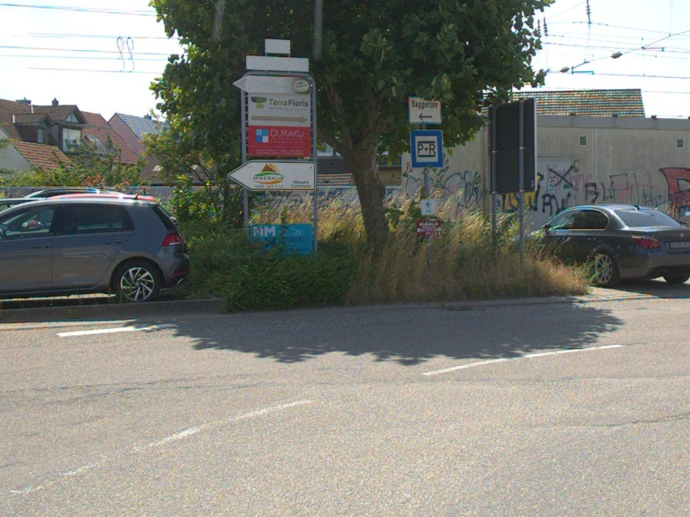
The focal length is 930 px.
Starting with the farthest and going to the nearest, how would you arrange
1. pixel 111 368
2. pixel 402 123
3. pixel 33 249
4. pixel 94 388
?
pixel 402 123 → pixel 33 249 → pixel 111 368 → pixel 94 388

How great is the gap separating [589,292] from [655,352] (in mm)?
5279

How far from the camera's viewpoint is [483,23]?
1513cm

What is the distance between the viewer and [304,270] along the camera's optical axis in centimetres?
1375

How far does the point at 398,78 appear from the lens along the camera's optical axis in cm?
1396

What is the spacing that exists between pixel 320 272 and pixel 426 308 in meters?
1.64

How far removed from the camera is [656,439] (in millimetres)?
6325

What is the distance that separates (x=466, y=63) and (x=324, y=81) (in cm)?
311

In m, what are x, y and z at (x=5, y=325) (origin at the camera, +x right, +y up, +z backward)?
(-4.13, -0.78, -11.75)

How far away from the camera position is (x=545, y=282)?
15.1 meters

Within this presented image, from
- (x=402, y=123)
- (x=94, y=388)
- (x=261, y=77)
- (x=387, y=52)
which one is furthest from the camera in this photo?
(x=261, y=77)

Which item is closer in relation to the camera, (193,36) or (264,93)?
(264,93)

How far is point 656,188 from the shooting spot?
24.3 meters

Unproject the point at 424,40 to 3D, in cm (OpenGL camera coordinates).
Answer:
(119, 315, -1395)

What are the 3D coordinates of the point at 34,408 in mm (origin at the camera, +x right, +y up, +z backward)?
(-2396, -1105, -7475)

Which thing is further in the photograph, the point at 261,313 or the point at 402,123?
the point at 402,123

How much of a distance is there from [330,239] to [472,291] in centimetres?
451

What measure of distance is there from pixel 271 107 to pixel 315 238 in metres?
4.50

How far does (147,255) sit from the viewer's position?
524 inches

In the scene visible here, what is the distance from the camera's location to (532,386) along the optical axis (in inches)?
318

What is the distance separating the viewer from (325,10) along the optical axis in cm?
1600

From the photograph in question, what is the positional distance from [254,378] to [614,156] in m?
17.5

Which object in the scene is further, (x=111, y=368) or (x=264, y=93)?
(x=264, y=93)
